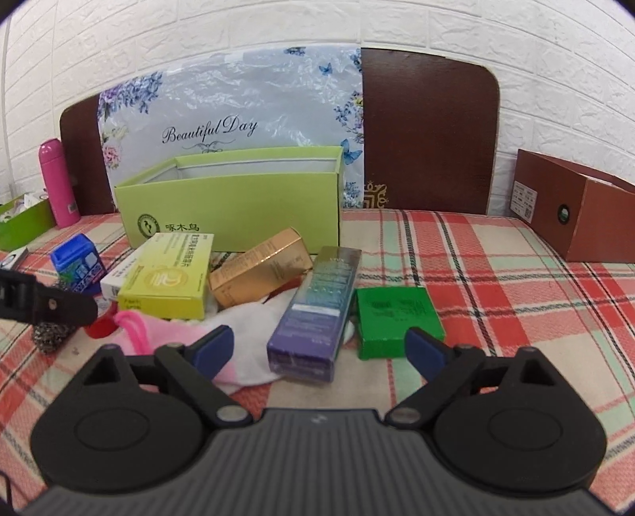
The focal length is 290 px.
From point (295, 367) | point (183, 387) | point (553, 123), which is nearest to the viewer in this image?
point (183, 387)

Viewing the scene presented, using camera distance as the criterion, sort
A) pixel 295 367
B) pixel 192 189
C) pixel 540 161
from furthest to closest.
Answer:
pixel 540 161
pixel 192 189
pixel 295 367

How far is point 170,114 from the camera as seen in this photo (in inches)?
15.78

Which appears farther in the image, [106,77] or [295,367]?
[106,77]

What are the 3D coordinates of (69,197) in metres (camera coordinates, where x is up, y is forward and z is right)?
(0.128, 0.460, -0.535)

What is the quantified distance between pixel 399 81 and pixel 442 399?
414 mm

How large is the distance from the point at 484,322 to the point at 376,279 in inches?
4.34

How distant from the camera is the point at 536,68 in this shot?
311mm

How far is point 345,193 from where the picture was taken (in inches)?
17.36

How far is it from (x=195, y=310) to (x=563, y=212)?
42.0 cm

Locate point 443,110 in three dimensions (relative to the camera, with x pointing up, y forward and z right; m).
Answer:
(0.212, 0.362, 0.181)

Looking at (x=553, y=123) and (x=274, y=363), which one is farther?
(x=553, y=123)

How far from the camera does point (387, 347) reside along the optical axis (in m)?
0.193

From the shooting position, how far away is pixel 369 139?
39.9cm

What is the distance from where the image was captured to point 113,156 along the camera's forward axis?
439 millimetres

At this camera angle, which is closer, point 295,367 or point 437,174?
point 295,367

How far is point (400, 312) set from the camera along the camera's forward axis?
8.28 inches

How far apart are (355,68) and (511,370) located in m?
0.409

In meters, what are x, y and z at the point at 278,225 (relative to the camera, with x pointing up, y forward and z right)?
(0.033, 0.301, -0.040)

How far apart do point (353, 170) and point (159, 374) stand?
1.302 ft

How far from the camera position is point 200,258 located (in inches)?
9.55

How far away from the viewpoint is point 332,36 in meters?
0.348

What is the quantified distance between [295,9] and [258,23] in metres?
0.061
